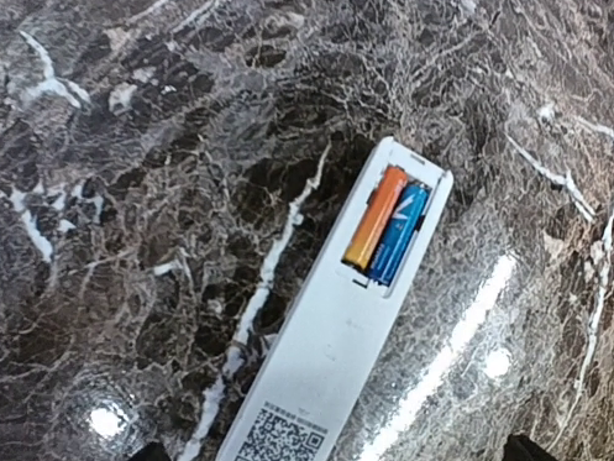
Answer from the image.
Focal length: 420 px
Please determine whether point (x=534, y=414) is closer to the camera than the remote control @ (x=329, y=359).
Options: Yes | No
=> No
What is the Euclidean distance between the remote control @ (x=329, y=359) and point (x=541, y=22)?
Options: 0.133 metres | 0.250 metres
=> 0.250 metres
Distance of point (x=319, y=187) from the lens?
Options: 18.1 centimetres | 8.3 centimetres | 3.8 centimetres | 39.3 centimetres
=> 18.1 centimetres
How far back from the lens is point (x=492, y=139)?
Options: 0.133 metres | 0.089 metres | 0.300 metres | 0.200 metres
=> 0.200 metres
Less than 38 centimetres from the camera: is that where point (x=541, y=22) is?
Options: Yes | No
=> Yes
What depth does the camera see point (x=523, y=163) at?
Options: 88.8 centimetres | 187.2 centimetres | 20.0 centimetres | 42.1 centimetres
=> 20.0 centimetres
